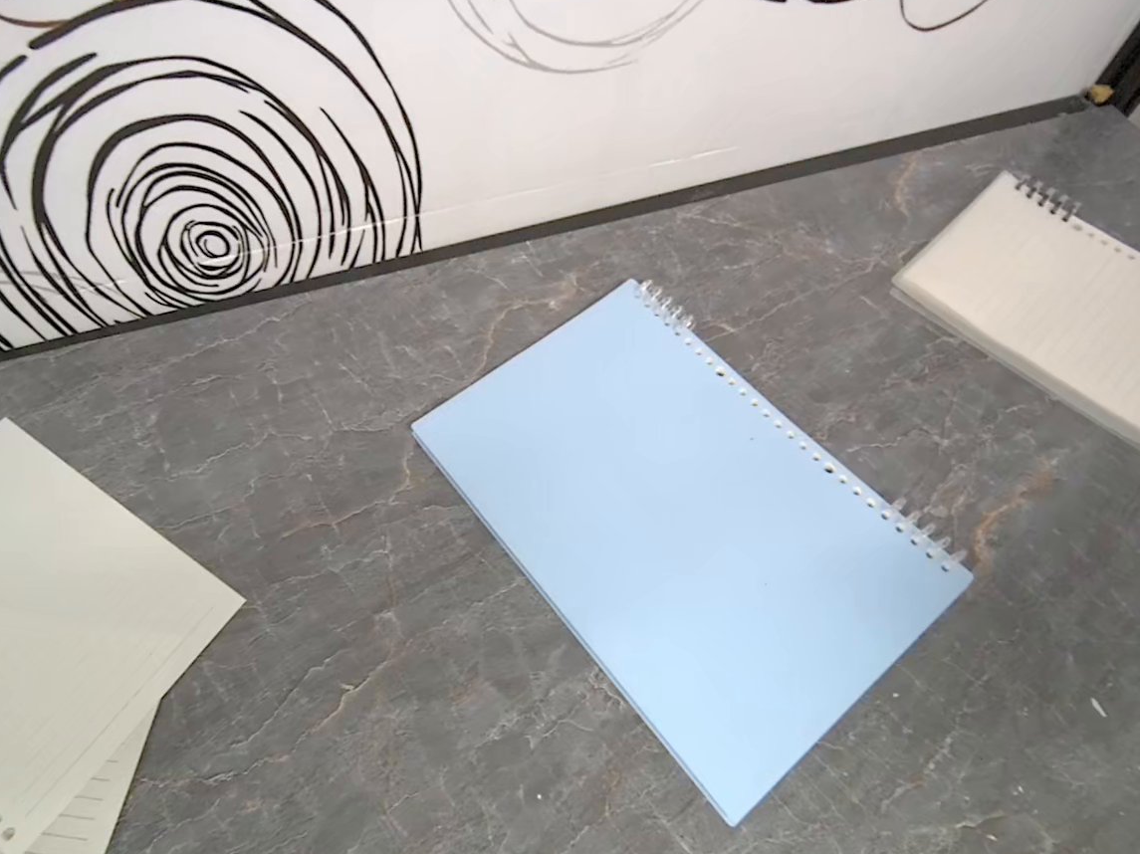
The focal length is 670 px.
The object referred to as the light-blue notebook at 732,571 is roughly 26.3 cm long.
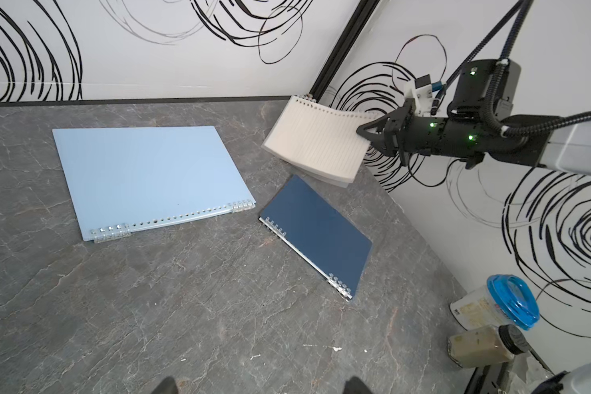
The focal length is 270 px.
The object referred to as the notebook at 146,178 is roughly 25.9 cm long.
